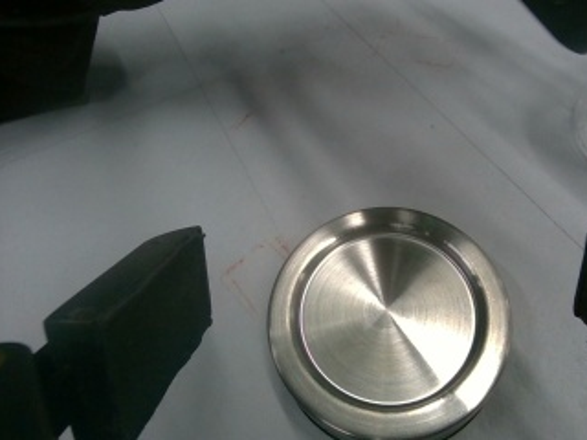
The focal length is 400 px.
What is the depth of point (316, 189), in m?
0.168
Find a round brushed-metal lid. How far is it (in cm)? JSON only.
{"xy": [389, 318], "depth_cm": 11.8}
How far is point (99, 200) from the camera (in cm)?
17.4
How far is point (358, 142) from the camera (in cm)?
18.2
